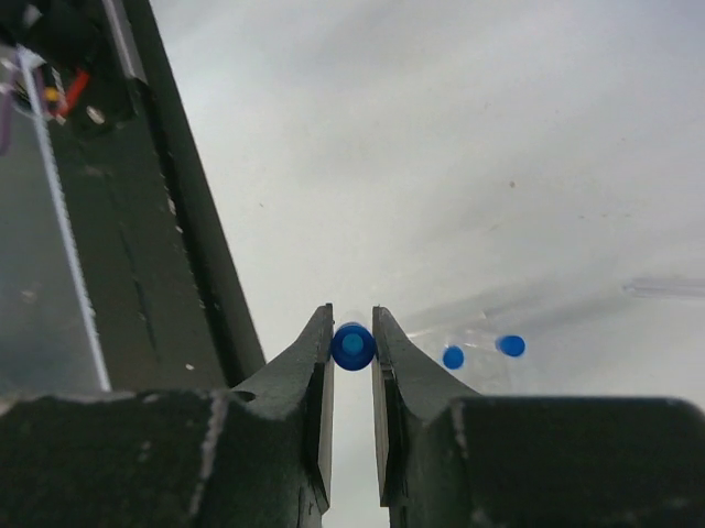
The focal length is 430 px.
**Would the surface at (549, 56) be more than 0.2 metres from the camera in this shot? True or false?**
true

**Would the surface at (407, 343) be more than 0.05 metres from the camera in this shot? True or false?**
true

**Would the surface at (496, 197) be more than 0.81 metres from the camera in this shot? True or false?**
false

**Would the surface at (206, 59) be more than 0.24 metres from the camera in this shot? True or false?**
true

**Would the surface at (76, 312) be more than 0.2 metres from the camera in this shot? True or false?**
true

